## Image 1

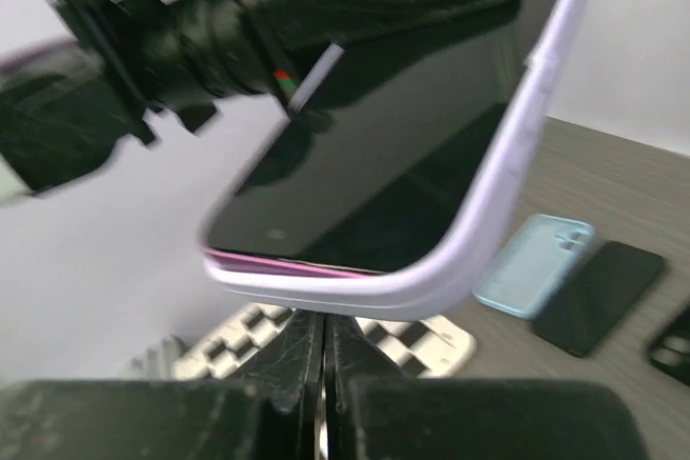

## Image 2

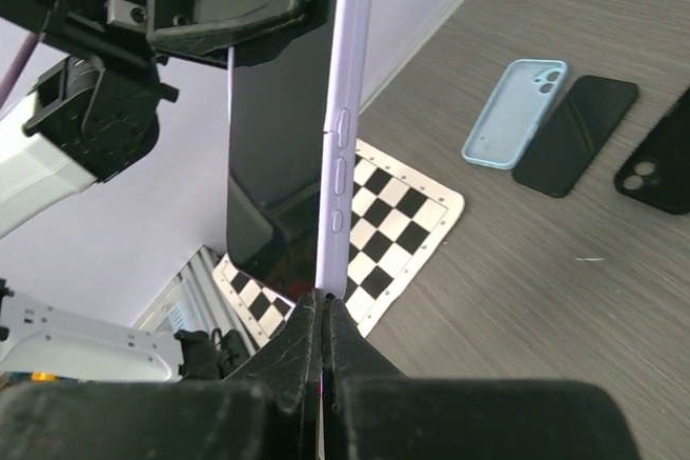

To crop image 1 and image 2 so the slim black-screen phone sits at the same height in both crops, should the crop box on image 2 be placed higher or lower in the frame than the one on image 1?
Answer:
higher
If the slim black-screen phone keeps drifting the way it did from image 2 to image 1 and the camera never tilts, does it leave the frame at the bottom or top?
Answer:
bottom
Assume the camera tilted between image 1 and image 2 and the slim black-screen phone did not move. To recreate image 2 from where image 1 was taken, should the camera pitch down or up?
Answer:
down
